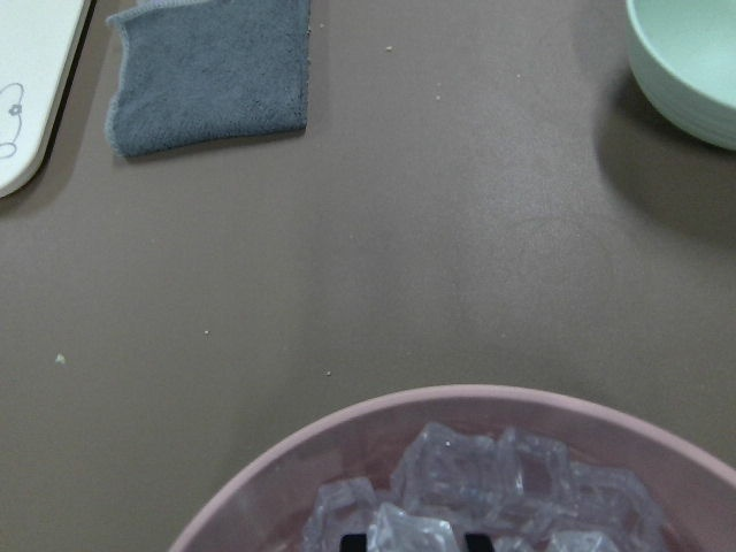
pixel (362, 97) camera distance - 31.4 cm
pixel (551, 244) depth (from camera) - 25.9 cm
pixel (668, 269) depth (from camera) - 24.4 cm
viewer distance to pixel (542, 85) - 29.3 cm
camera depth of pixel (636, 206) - 25.8 cm
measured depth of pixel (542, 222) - 26.4 cm
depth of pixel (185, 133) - 31.5 cm
